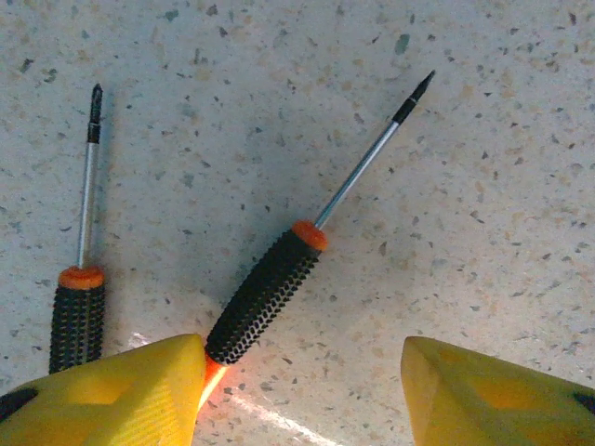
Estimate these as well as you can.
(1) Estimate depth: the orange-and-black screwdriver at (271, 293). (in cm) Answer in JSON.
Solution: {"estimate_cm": 9.8}
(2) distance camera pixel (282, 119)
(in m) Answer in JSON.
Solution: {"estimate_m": 0.100}
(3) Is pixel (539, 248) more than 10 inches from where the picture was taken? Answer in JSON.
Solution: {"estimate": false}
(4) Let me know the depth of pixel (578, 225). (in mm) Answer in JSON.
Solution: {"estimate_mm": 107}
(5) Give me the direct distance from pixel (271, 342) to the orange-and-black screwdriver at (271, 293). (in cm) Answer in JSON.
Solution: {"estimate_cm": 2.3}
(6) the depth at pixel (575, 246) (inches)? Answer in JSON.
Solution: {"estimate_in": 4.2}
